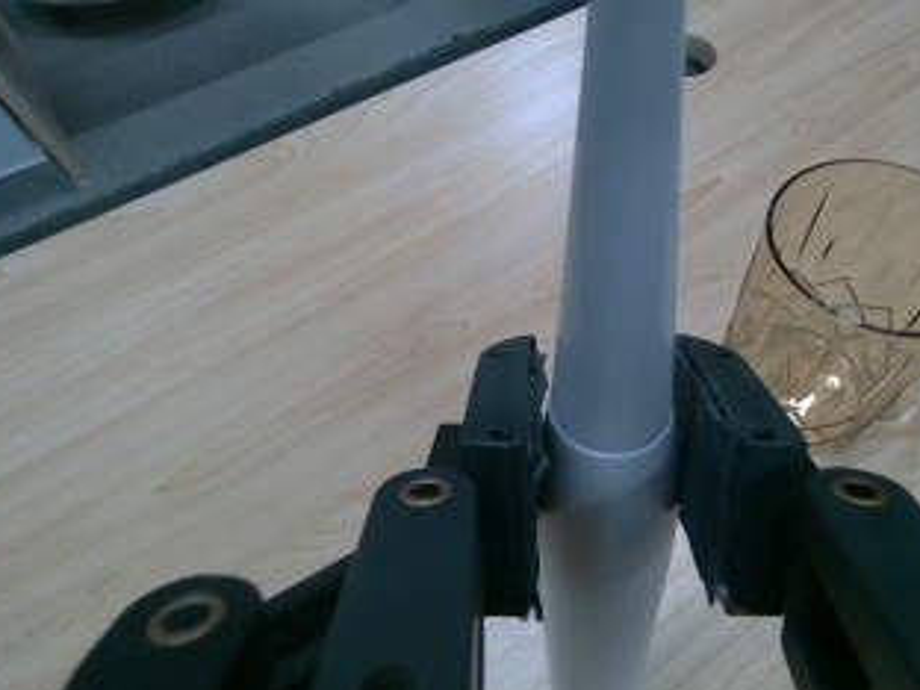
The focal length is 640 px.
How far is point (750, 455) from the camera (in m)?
0.075
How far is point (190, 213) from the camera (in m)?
0.362
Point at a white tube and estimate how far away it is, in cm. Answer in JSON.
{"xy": [605, 523], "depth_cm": 9.2}
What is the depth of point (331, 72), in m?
1.395
